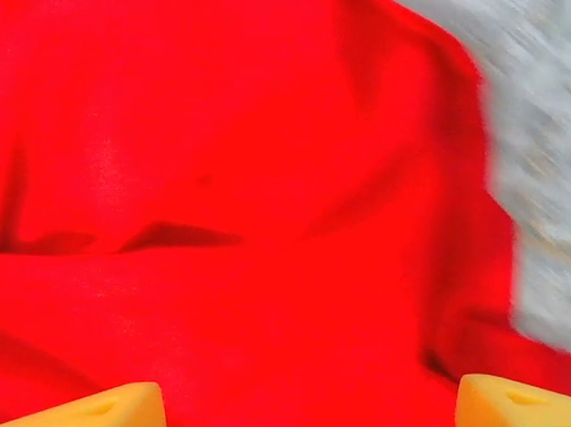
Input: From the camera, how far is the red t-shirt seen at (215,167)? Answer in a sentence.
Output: It's 21.2 cm away.
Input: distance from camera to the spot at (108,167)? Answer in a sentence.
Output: I'd say 22.5 cm.
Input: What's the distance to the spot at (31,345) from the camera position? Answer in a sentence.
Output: It's about 22.2 cm away.
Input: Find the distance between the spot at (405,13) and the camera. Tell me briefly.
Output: About 20.2 cm from the camera.
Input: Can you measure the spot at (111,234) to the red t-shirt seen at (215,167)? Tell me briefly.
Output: About 5.6 cm apart.
